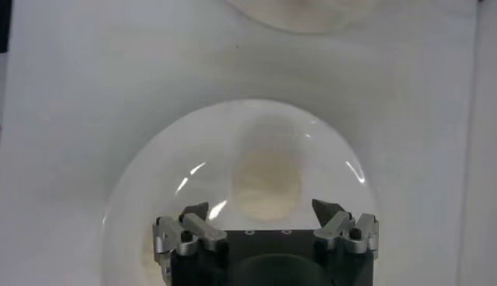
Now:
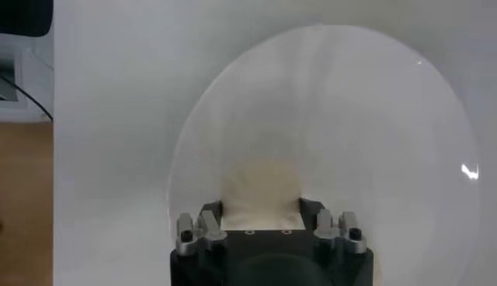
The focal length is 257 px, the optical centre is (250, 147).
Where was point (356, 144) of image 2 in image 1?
[275, 195]
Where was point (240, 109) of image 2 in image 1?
[172, 165]
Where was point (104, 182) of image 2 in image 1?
[43, 225]
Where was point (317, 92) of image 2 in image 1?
[242, 151]
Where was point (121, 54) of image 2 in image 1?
[68, 113]
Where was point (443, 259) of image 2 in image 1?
out of view
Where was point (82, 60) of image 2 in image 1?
[31, 116]
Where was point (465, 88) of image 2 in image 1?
[371, 149]
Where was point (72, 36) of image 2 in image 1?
[23, 95]
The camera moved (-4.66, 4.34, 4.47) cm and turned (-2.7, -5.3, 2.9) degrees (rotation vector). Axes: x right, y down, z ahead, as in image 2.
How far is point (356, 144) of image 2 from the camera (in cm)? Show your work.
Match in image 1: (275, 195)
Lens distortion: small
Corrected for the turn = (275, 195) rotated by (2.7, 5.3, -2.9) degrees = (301, 181)
Parallax in x = 301 − 356 = -55 px
Pixels from centre = 301 − 250 = 51 px
Depth = (focal length × move right − pixels from centre × move ahead) / parallax = (257 × (-4.66) − 51 × 4.47) / (-55) = (-1197.62 − 227.97) / (-55) = -1425.59 / (-55) = 25.9 cm
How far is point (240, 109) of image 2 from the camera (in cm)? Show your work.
Match in image 1: (172, 165)
Lens distortion: small
Corrected for the turn = (172, 165) rotated by (2.7, 5.3, -2.9) degrees = (198, 156)
Parallax in y = 156 − 109 = 47 px
Pixels from centre = 156 − 147 = 9 px
Depth = (focal length × move down − pixels from centre × move ahead) / parallax = (257 × 4.34 − 9 × 4.47) / 47 = (1115.38 − 40.23) / 47 = 1075.15 / 47 = 22.9 cm
